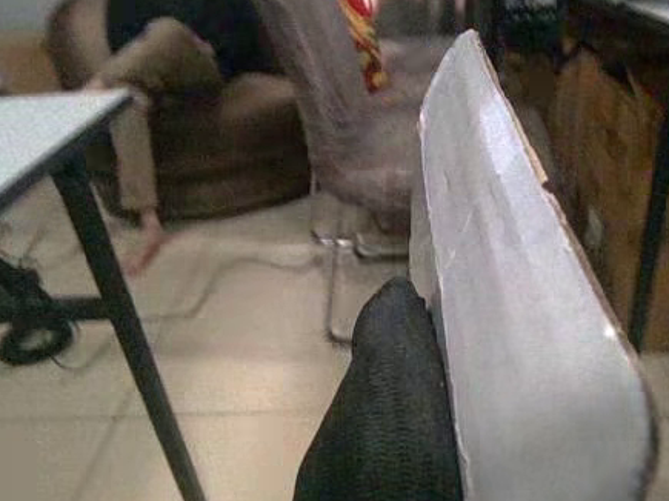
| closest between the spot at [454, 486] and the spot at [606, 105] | the spot at [454, 486] |
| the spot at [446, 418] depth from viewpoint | 6.4 centimeters |
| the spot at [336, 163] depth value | 121.7 centimeters |
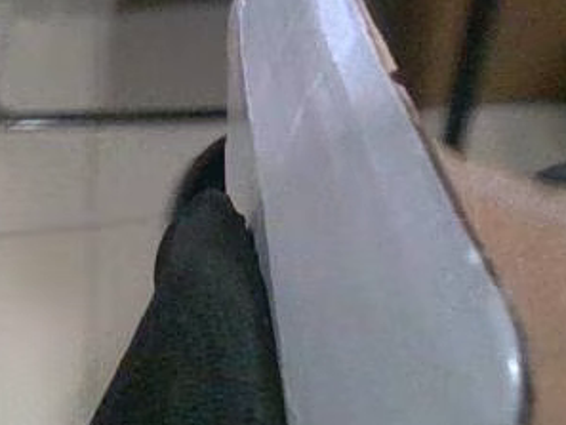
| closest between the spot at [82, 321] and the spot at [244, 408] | the spot at [244, 408] |
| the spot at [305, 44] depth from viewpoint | 7.2 centimeters |
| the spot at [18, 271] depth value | 94.9 centimeters |
